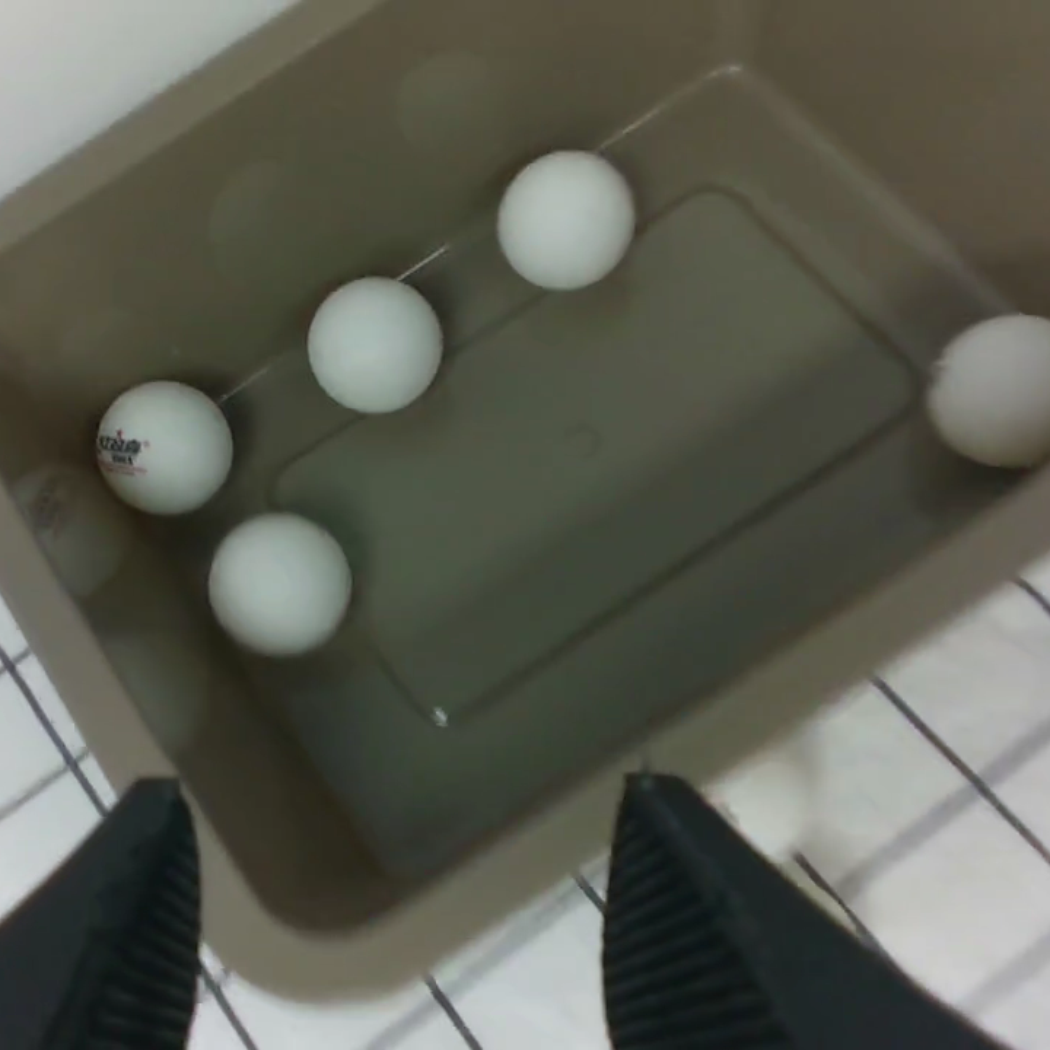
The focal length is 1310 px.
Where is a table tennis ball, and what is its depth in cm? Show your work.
Location: (563, 220)
Endpoints: (498, 220), (635, 220)
Apparent span = 635 − 498 = 137 px
Physical span ≈ 4.0 cm
Depth = focal length × physical span / apparent span = 1310 × 4.0 / 137 = 38.2 cm
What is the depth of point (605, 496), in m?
0.379
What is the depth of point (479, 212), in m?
0.418
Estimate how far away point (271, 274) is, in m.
0.393
